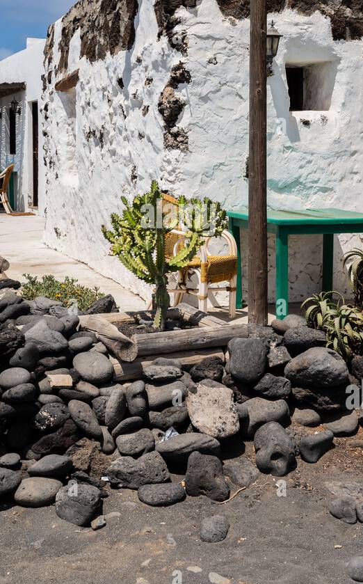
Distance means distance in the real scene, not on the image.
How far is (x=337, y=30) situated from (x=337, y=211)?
159 centimetres

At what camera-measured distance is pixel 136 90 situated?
688 centimetres

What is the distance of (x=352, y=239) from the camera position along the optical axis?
6.64m

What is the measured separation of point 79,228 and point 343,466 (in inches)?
214

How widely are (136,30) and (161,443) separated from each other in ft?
13.4

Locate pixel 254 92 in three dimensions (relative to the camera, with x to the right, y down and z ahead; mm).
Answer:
(487, -1326, 4932)

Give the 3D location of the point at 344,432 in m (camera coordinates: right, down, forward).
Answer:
(1.04, 0.89, 4.86)

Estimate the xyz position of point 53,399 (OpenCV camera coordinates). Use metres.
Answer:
(-0.79, 0.66, 4.69)

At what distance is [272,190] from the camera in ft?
21.2

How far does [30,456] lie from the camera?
4527 millimetres

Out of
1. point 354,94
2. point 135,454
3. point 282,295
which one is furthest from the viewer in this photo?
point 354,94

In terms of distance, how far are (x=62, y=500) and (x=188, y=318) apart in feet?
5.48

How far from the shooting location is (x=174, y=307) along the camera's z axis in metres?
5.84

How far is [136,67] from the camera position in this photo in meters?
6.88

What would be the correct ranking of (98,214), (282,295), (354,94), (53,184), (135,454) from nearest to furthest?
(135,454), (282,295), (354,94), (98,214), (53,184)

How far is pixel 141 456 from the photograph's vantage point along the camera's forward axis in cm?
451

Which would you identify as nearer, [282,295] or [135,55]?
[282,295]

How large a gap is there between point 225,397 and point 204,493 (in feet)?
2.11

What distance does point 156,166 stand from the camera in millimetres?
6491

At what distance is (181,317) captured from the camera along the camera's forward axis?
537 centimetres

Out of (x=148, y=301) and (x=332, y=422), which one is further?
(x=148, y=301)

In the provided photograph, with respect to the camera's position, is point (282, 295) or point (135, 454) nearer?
point (135, 454)

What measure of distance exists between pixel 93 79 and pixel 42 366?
4.58 metres
